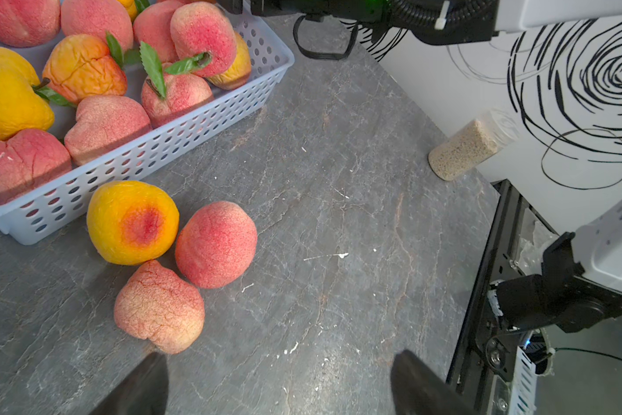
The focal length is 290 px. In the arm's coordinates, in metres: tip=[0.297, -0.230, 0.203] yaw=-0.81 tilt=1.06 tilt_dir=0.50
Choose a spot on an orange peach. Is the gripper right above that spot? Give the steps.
Orange peach: at (160, 306)
Where the gripper would land: (182, 376)
Offset right in the picture ≈ -0.031 m
Offset up in the picture ≈ 0.040 m
Picture right, in the arm's axes = (cos(yaw), sin(yaw)) = (cos(-0.81), sin(-0.81)) = (0.689, -0.724)
Picture up, in the arm's axes = (-sin(yaw), cos(yaw)) = (0.724, 0.689)
Move = offset right * picture right + offset up * picture up = -0.031 * (0.689, -0.724) + 0.040 * (0.724, 0.689) = (0.008, 0.050) m
Target = tip + move = (0.297, -0.230) + (0.008, 0.050) = (0.305, -0.180) m
Distance to move = sqrt(0.008^2 + 0.050^2) = 0.051 m
Lined up (within 0.02 m)? 0.051 >= 0.02, so no
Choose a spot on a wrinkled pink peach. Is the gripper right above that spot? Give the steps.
Wrinkled pink peach: at (113, 120)
Where the gripper would land: (182, 376)
Offset right in the picture ≈ -0.096 m
Offset up in the picture ≈ 0.175 m
Picture right, in the arm's axes = (cos(yaw), sin(yaw)) = (cos(-0.81), sin(-0.81)) = (0.689, -0.724)
Picture up, in the arm's axes = (-sin(yaw), cos(yaw)) = (0.724, 0.689)
Move = offset right * picture right + offset up * picture up = -0.096 * (0.689, -0.724) + 0.175 * (0.724, 0.689) = (0.061, 0.190) m
Target = tip + move = (0.297, -0.230) + (0.061, 0.190) = (0.358, -0.040) m
Distance to move = sqrt(0.061^2 + 0.190^2) = 0.200 m
Lined up (within 0.02 m)? 0.200 >= 0.02, so no
